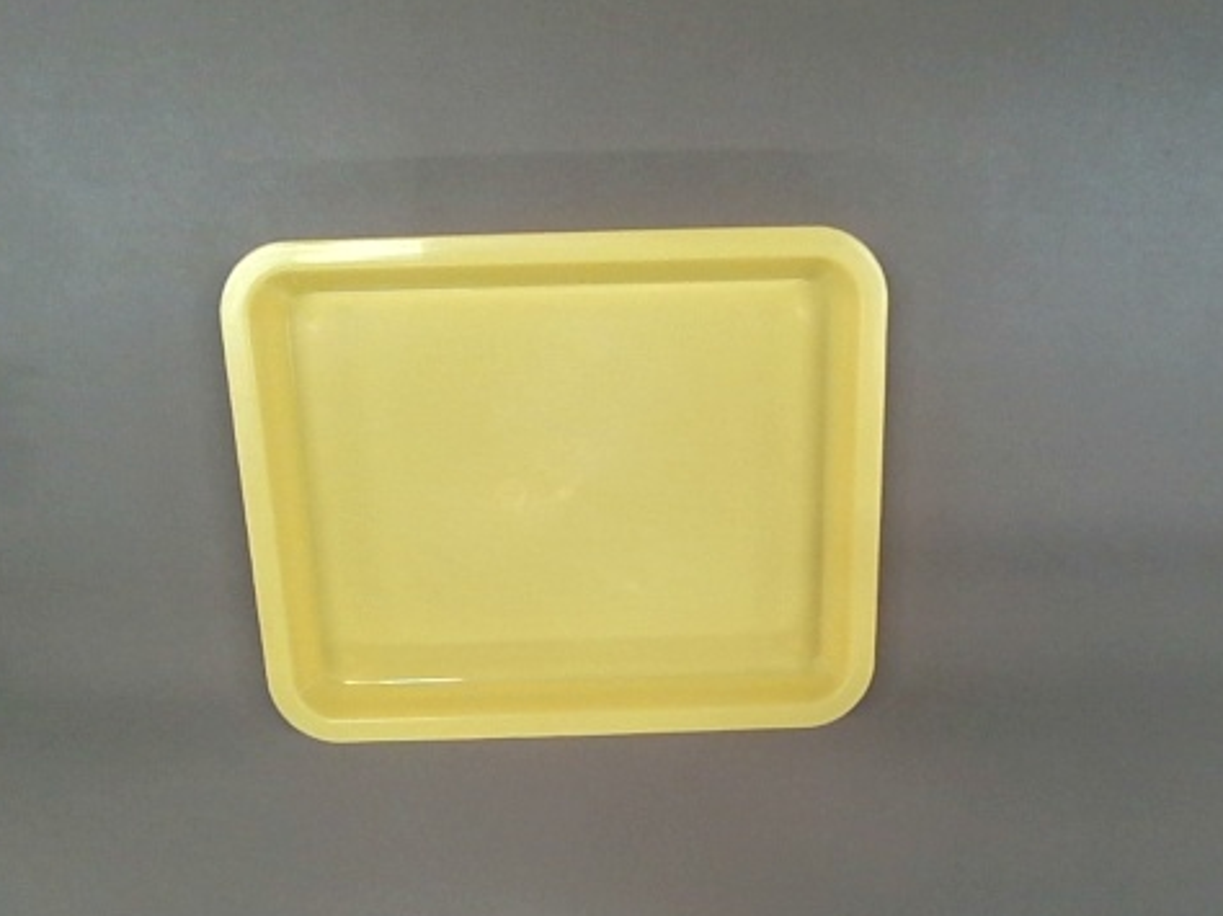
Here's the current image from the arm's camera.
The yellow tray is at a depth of 21.4in.
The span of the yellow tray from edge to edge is 13.0in.
